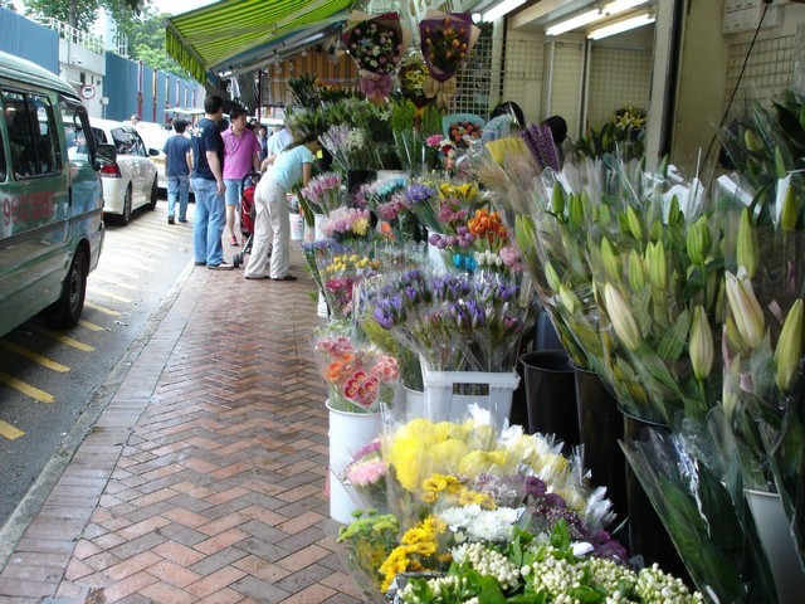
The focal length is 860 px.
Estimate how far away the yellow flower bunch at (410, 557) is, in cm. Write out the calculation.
Endpoints: (442, 520), (382, 592)
True size ≈ 21.1 cm
Size in the image = sqrt((442 - 382)^2 + (592 - 520)^2) = 94 px
Distance from the camera = focal length * true size / size in the image = 860 * 21.1 / 94 = 193.0 cm
